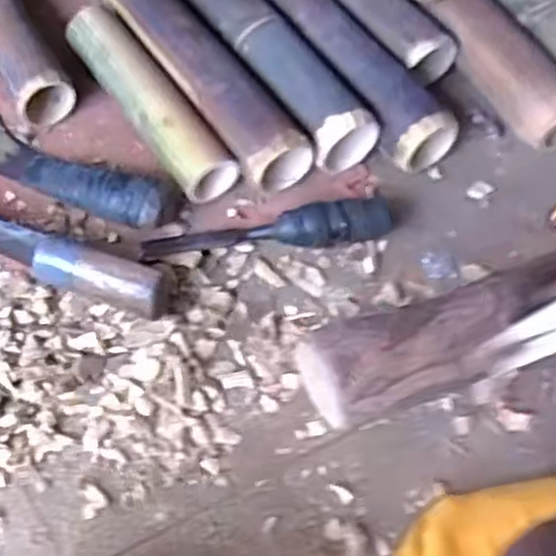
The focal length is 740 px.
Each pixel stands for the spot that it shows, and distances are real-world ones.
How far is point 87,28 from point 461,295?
1.292 feet

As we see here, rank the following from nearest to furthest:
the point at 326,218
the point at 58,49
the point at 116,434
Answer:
the point at 116,434, the point at 326,218, the point at 58,49

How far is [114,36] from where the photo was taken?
65.4cm

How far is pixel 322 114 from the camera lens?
2.078 feet

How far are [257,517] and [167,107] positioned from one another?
0.33 m

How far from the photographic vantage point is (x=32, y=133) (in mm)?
644

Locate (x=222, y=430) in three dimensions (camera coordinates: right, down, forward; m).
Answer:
(-0.043, 0.110, 0.544)

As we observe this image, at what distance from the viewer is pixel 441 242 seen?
652mm

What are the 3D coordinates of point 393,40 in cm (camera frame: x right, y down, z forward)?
(9.7, -21.3, 69.4)

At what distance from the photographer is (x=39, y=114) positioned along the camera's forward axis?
64.8 cm

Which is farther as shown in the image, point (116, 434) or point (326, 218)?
point (326, 218)

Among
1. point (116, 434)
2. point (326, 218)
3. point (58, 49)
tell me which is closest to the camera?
point (116, 434)

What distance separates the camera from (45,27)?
0.70 meters

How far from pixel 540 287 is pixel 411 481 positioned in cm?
16.1

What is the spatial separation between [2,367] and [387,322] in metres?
0.28

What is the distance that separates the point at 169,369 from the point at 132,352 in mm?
31

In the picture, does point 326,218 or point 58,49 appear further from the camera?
point 58,49

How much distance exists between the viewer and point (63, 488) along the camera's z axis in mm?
509

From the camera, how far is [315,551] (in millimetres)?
513

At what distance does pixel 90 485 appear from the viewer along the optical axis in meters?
0.51

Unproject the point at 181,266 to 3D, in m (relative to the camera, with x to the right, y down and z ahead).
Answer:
(-0.081, -0.010, 0.608)

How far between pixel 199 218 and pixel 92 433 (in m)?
0.20
